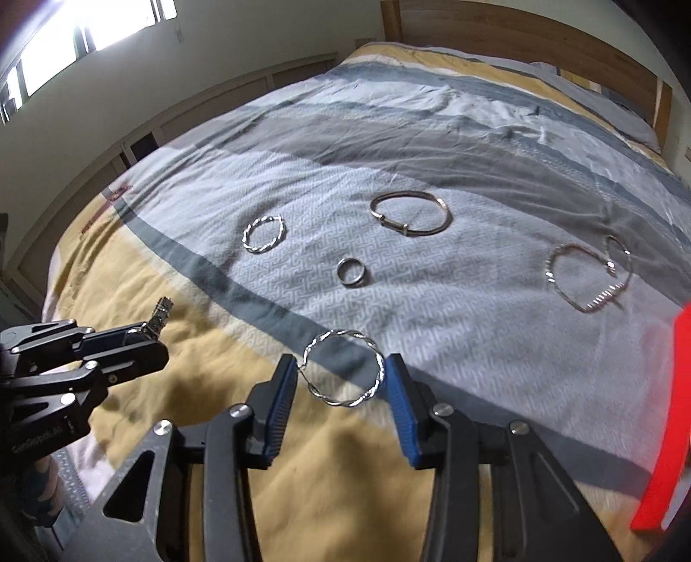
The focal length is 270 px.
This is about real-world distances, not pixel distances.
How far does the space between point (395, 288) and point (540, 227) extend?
15.7 cm

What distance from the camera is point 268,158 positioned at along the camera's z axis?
32.1cm

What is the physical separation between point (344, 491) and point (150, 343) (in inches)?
4.98

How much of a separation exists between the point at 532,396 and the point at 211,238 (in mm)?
282

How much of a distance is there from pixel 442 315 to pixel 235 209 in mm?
222

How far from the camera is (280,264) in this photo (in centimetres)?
19.9

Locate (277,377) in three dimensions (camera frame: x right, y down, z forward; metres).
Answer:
(-0.025, 0.034, 0.098)

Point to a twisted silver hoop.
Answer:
(344,374)

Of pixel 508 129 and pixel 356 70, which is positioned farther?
pixel 356 70

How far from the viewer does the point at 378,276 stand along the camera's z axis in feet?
0.580

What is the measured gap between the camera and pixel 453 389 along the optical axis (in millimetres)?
125

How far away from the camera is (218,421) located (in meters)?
0.069

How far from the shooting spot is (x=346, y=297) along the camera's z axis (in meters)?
0.172

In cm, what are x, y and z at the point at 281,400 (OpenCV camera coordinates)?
(-2.2, 3.9, 8.8)

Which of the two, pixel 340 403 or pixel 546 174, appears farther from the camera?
pixel 546 174

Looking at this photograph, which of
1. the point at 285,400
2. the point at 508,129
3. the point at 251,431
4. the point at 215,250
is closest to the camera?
the point at 251,431

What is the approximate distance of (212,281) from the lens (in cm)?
19.9

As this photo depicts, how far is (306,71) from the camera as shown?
4.401ft
